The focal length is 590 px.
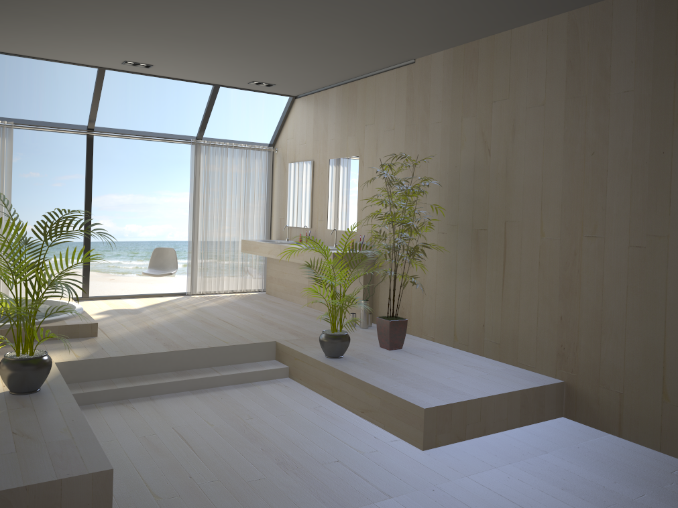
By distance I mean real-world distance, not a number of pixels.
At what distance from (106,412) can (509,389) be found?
111 inches

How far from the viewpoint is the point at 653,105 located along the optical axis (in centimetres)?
382

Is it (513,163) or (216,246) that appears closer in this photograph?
(513,163)

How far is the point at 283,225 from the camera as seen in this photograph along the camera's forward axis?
8.31 m

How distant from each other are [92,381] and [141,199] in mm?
13589

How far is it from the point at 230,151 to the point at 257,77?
1.51 m

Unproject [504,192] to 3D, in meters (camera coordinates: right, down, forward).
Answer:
(1.37, -0.51, 4.90)

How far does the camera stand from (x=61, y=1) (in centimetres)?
449

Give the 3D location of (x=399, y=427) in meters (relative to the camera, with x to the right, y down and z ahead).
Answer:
(0.39, 1.13, 3.95)

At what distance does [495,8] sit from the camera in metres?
4.32

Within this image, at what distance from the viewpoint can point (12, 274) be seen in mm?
3603

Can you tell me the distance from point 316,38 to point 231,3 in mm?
1045

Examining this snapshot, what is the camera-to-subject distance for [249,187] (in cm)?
828

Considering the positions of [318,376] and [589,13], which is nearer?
[589,13]

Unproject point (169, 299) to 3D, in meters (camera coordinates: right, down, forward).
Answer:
(-2.19, 0.58, 7.72)

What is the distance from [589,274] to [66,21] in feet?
15.4

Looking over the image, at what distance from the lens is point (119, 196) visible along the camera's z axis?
1716cm

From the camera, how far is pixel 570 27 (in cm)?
433

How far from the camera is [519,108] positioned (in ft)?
15.6

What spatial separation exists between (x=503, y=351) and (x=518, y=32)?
8.59 ft

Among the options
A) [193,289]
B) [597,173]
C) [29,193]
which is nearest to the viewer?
[597,173]

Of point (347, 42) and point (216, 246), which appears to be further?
point (216, 246)

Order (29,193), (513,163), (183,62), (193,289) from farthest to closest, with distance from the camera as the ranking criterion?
(29,193)
(193,289)
(183,62)
(513,163)
